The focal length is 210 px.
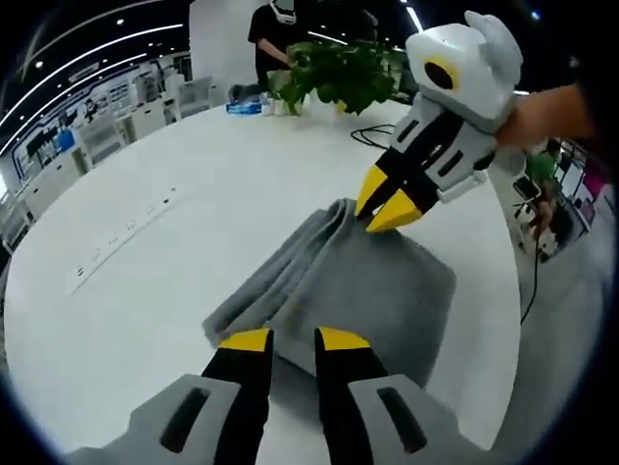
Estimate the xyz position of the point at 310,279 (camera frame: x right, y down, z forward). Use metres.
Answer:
(0.001, 0.039, 0.170)

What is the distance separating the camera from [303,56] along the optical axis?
45.0 centimetres

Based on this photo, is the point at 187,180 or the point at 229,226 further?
the point at 187,180

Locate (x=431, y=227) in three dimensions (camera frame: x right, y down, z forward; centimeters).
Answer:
(19.0, -0.9, 28.4)

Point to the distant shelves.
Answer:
(85,133)

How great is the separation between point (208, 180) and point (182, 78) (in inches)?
134.20

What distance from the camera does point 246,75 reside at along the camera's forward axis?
2.023 m

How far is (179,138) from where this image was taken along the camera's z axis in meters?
0.510

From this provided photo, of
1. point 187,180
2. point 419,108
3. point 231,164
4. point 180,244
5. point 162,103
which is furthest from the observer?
point 162,103

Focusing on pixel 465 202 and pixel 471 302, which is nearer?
pixel 471 302

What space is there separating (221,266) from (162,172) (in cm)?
31.9

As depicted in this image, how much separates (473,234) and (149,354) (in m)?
0.483

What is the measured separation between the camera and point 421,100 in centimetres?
13.9

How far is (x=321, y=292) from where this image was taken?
0.533 feet

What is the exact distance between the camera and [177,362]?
0.133m

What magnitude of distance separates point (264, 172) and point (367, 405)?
1.190 ft

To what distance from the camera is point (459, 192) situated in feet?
0.391

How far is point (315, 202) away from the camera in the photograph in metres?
0.301
